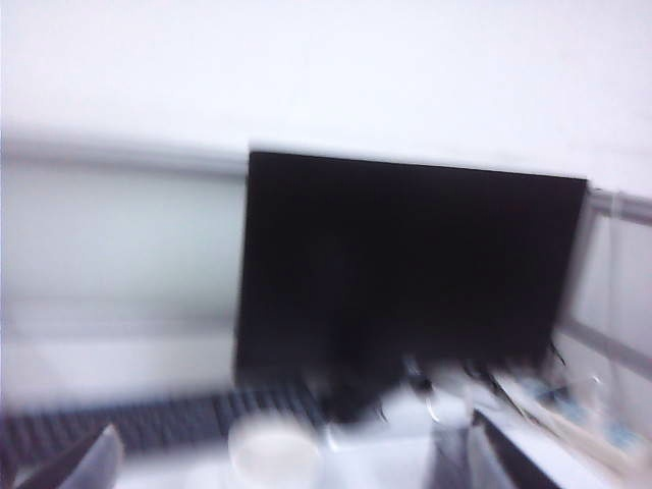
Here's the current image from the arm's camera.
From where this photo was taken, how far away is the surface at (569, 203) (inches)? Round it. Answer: 28 inches
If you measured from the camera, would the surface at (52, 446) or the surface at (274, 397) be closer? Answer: the surface at (52, 446)
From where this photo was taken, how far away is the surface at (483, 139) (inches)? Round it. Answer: 35 inches
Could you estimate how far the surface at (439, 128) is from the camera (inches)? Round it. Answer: 34 inches
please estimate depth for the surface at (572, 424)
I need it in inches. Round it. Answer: 32 inches
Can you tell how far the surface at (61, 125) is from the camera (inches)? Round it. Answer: 26 inches
